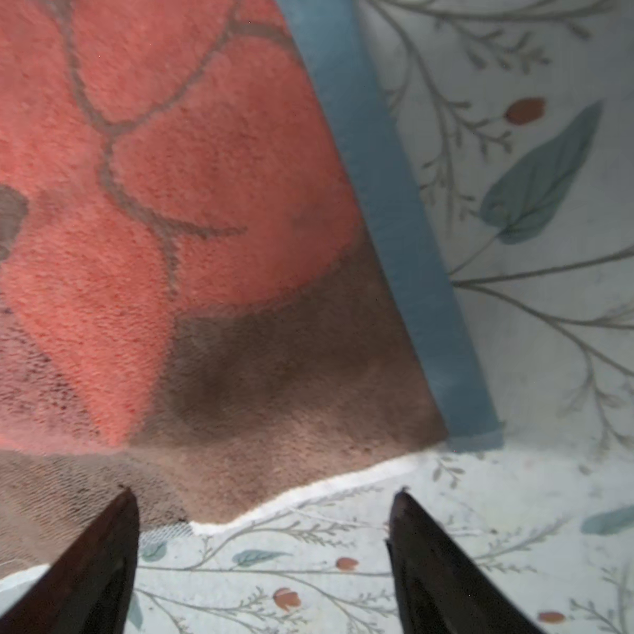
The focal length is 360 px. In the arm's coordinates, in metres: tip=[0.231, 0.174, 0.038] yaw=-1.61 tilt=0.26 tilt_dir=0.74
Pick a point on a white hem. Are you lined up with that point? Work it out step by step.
White hem: pixel (302, 495)
Spot straight below the gripper: (277, 439)
Gap right in the image ≈ 0.010 m
Gap up in the image ≈ -0.022 m
Image right, in the arm's axes = (cos(yaw), sin(yaw)) = (cos(-1.61), sin(-1.61)) = (-0.039, -0.999)
Image up, in the arm's axes = (-sin(yaw), cos(yaw)) = (0.999, -0.039)
Move = gap right × image right + gap up × image up = 0.010 × (-0.039, -0.999) + (-0.022) × (0.999, -0.039) = (-0.022, -0.009) m
Target = tip + move = (0.231, 0.174) + (-0.022, -0.009) = (0.209, 0.165) m
Length of the move = √((-0.022)² + (-0.009)²) = 0.024 m
Lined up (within 0.02 m)? 0.024 ≥ 0.02, so no
